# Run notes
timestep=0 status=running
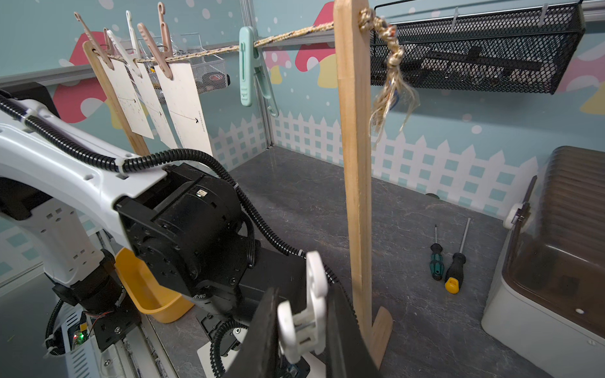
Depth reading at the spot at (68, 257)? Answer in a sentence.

The z-distance from the camera to the spot at (68, 257) is 0.363 m.

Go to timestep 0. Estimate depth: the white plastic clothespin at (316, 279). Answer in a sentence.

From the lens, the white plastic clothespin at (316, 279) is about 0.085 m away.

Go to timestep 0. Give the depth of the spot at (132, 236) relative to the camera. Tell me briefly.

The depth at the spot at (132, 236) is 0.163 m.

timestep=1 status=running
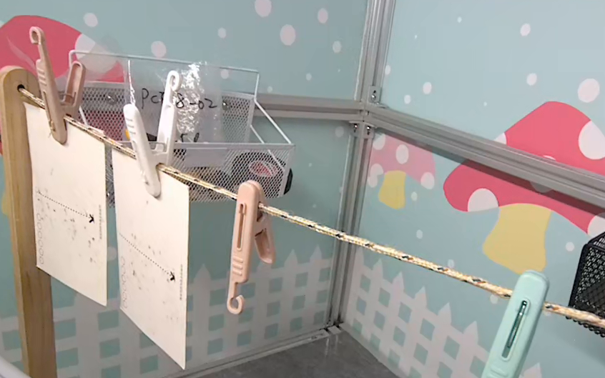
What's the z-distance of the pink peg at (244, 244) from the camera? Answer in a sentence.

The distance between the lens and the pink peg at (244, 244) is 0.300 m.

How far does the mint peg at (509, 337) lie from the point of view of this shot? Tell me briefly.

The mint peg at (509, 337) sits 0.202 m from the camera.

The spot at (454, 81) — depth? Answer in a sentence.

The estimated depth of the spot at (454, 81) from the camera is 0.773 m.

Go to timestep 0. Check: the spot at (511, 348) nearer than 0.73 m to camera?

yes

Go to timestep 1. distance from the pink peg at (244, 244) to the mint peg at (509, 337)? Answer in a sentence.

The vector from the pink peg at (244, 244) to the mint peg at (509, 337) has a length of 0.164 m.

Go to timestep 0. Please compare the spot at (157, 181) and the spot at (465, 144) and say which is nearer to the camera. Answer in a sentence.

Between the spot at (157, 181) and the spot at (465, 144), the lens is nearest to the spot at (157, 181).

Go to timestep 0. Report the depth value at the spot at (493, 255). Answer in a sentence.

The distance from the camera to the spot at (493, 255) is 0.515 m.

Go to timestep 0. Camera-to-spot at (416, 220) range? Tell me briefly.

The depth of the spot at (416, 220) is 0.613 m.

